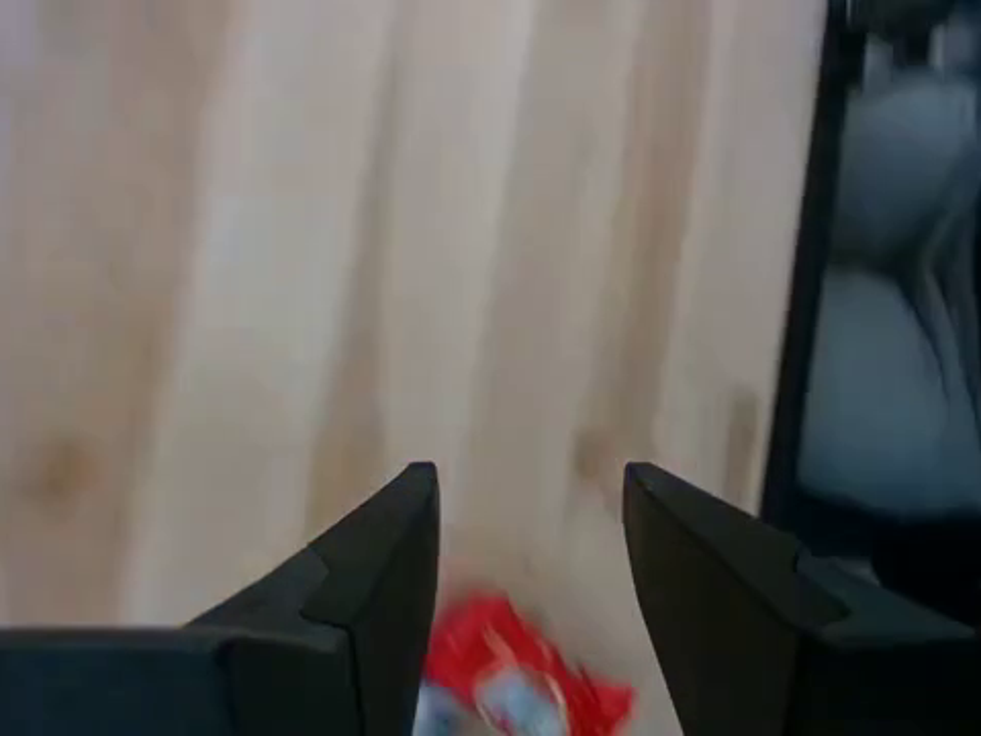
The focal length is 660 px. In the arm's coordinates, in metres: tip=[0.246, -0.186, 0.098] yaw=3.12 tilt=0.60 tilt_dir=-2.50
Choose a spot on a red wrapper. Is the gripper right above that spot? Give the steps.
Red wrapper: at (489, 651)
Going straight down, the gripper lands at: (346, 439)
Gap right in the image ≈ 0.039 m
Gap up in the image ≈ -0.065 m
Image right, in the arm's axes = (cos(yaw), sin(yaw)) = (cos(3.12), sin(3.12)) = (-1.000, 0.022)
Image up, in the arm's axes = (-sin(yaw), cos(yaw)) = (-0.022, -1.000)
Move = gap right × image right + gap up × image up = 0.039 × (-1.000, 0.022) + (-0.065) × (-0.022, -1.000) = (-0.038, 0.066) m
Goal = tip + move = (0.246, -0.186) + (-0.038, 0.066) = (0.208, -0.120) m
Distance to move = √((-0.038)² + 0.066²) = 0.076 m
Lined up (within 0.02 m)? 0.076 ≥ 0.02, so no
